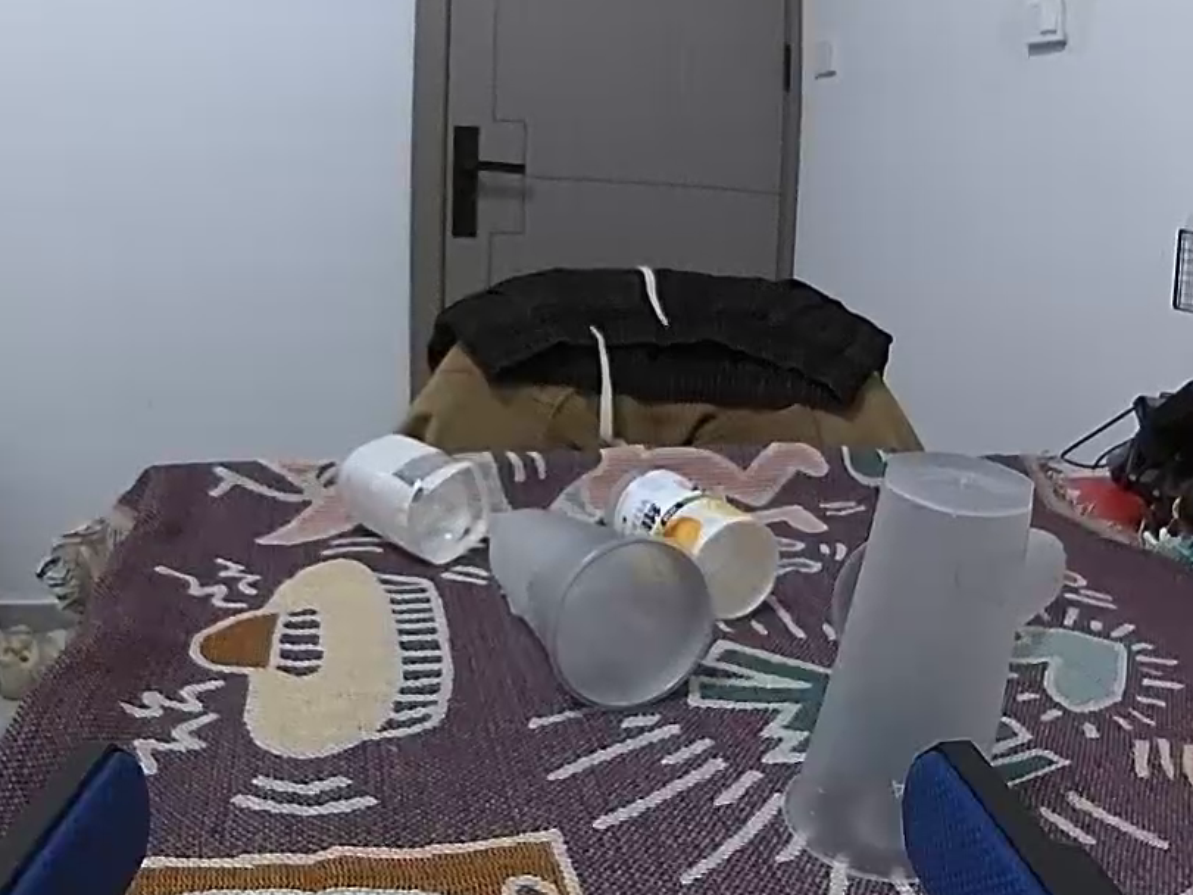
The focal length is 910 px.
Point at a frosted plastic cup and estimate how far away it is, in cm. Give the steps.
Position in the image: (622, 617)
Opposite edges: (570, 690), (614, 534)
Size in the image = √((614 − 570)² + (690 − 534)²) = 162 px
Real size ≈ 7.7 cm
Distance from the camera = focal length × real size / size in the image = 910 × 7.7 / 162 = 43.3 cm
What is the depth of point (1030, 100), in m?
1.190
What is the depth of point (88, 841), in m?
0.087
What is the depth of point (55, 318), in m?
1.742
